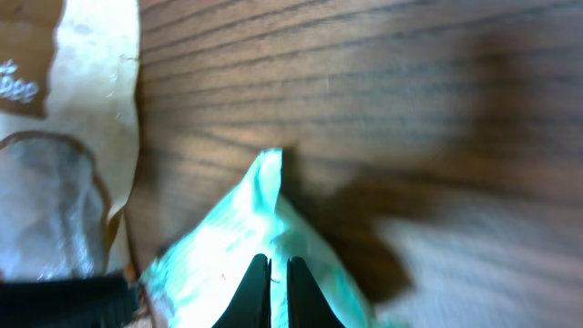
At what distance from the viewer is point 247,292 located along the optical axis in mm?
68

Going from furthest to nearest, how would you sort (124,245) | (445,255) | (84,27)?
1. (124,245)
2. (84,27)
3. (445,255)

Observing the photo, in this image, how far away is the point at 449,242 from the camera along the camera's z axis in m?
0.09

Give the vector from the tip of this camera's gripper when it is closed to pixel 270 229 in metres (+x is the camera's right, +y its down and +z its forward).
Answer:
(-0.007, -0.009, 0.020)

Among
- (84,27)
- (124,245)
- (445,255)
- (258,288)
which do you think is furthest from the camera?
(124,245)

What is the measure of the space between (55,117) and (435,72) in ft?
0.56

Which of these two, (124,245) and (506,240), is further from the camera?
(124,245)

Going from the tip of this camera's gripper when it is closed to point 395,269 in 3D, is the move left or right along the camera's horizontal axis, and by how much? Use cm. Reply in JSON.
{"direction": "right", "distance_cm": 3.9}

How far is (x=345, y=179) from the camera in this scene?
0.341 feet

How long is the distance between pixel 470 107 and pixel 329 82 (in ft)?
0.14

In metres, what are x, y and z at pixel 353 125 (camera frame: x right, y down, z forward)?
(0.021, -0.012, 0.097)

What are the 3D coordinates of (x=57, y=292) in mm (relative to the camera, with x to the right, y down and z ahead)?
(-88, 49, 111)

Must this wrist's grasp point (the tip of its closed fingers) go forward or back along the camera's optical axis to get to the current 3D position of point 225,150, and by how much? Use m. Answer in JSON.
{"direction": "forward", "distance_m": 0.031}

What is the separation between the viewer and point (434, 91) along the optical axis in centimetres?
8.3

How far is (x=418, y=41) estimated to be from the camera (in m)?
0.08

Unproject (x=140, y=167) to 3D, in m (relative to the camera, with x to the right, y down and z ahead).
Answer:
(-0.080, 0.002, 0.158)

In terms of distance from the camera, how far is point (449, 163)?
8.7 cm

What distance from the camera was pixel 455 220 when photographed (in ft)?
0.30

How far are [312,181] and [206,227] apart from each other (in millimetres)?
64

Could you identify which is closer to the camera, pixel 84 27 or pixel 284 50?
pixel 284 50

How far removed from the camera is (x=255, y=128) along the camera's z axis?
11.6 cm

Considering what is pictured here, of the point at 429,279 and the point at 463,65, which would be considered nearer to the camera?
the point at 463,65

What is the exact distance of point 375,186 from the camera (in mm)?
100

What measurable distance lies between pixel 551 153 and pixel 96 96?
17.3 cm

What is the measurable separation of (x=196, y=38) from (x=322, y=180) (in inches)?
2.94

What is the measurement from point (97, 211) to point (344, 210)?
0.14 metres

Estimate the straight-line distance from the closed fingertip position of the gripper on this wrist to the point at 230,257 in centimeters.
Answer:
4.9
